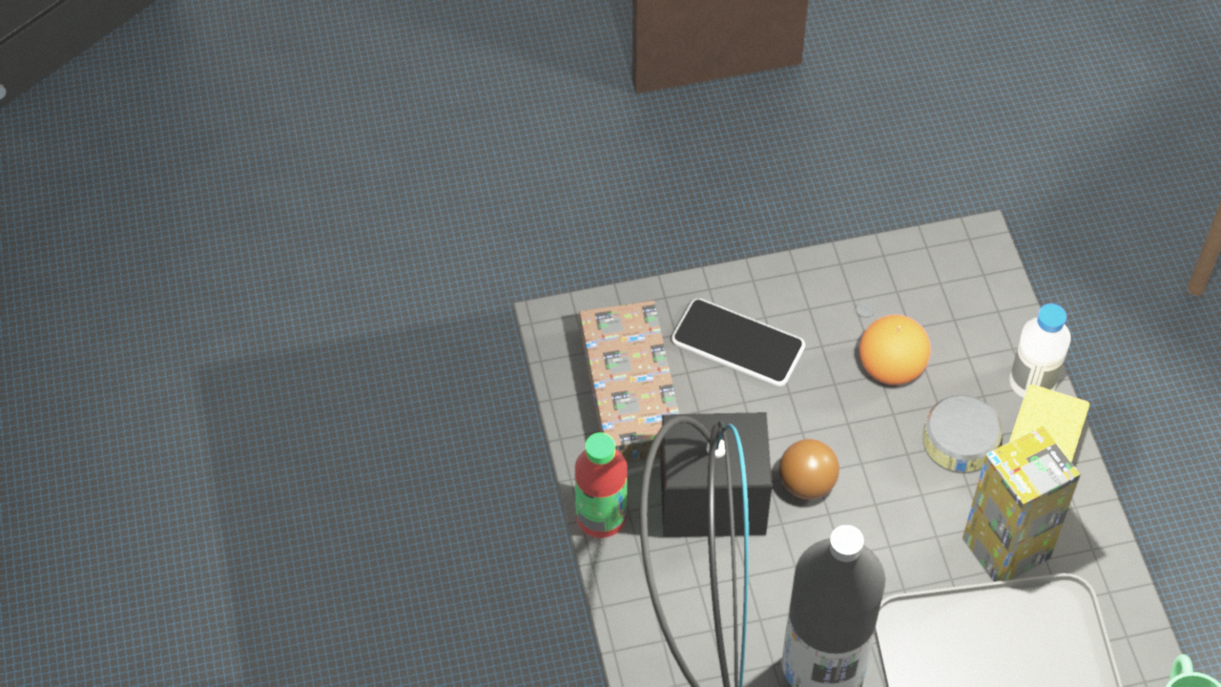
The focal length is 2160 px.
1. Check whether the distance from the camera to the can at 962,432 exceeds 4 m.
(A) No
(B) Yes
A
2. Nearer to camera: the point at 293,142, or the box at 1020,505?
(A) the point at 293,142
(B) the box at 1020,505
B
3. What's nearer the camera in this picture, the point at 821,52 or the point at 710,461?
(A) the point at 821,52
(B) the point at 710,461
B
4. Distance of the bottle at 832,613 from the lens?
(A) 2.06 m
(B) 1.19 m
A
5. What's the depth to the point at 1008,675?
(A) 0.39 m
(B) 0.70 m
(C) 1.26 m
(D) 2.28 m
D
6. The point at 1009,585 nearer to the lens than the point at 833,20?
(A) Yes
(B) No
A
